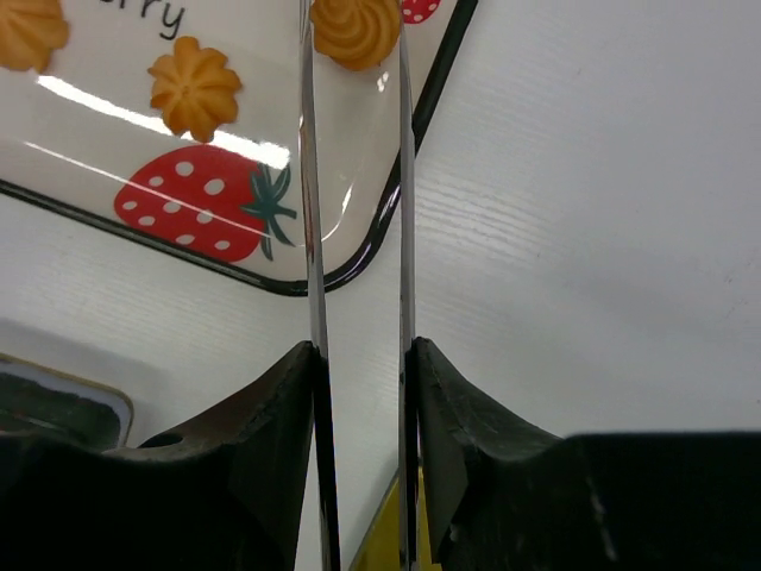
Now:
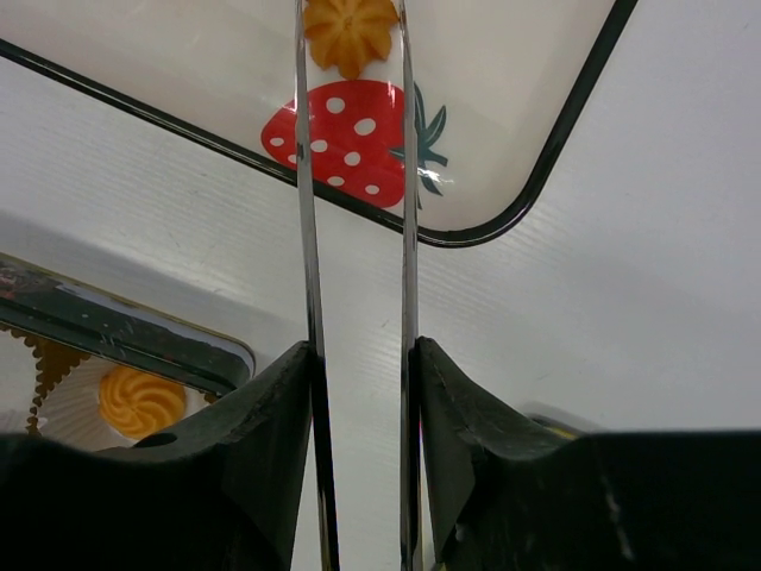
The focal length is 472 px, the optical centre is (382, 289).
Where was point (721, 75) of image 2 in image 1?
[559, 119]
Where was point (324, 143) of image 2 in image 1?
[175, 204]
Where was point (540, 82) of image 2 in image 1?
[377, 136]
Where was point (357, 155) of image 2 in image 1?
[208, 213]
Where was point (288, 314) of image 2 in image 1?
[160, 363]
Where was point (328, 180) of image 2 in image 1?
[177, 239]
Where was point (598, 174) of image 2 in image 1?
[449, 218]
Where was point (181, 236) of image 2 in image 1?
[52, 294]
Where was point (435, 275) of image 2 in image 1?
[296, 324]
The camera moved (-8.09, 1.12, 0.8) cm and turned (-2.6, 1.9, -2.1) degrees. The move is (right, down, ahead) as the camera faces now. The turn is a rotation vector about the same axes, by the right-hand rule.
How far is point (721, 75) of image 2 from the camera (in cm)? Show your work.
In image 1: (559, 119)
Lens distortion: small
Without the rotation = (559, 119) rotated by (2.6, -1.9, 2.1) degrees = (551, 103)
Shift in x = 551 − 721 = -170 px
Pixels from centre = 551 − 382 = 169 px
Depth = (focal length × move right − pixels from centre × move ahead) ÷ shift = (472 × (-8.09) − 169 × 0.8) ÷ (-170) = (-3818.48 − 135.2) ÷ (-170) = -3953.68 ÷ (-170) = 23.3 cm
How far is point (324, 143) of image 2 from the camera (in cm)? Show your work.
In image 1: (175, 204)
Lens distortion: small
Without the rotation = (175, 204) rotated by (2.6, -1.9, 2.1) degrees = (158, 172)
Shift in x = 158 − 324 = -166 px
Pixels from centre = 158 − 382 = -224 px
Depth = (focal length × move right − pixels from centre × move ahead) ÷ shift = (472 × (-8.09) − (-224) × 0.8) ÷ (-166) = (-3818.48 − (-179.2)) ÷ (-166) = -3639.28 ÷ (-166) = 21.9 cm
